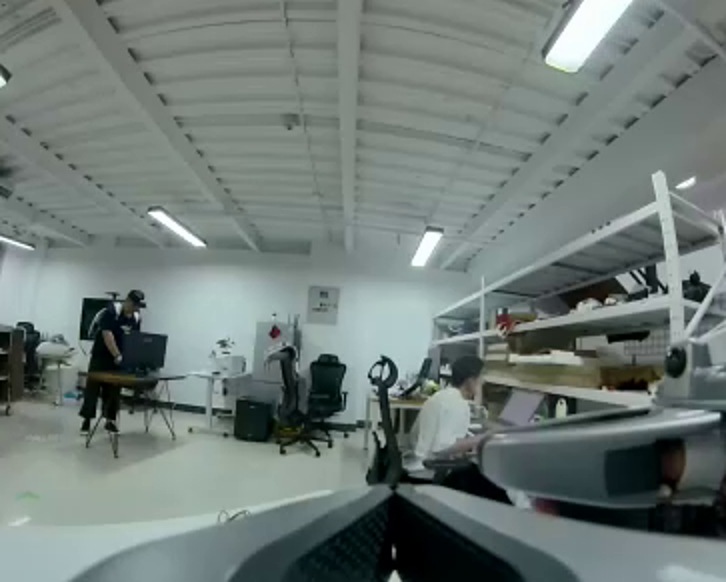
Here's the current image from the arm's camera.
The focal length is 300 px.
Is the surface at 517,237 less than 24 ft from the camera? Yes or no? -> yes
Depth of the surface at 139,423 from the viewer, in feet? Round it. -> 10
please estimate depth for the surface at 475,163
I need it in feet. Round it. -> 9
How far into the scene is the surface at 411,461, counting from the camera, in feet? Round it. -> 5
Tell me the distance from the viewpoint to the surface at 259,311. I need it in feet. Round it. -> 15
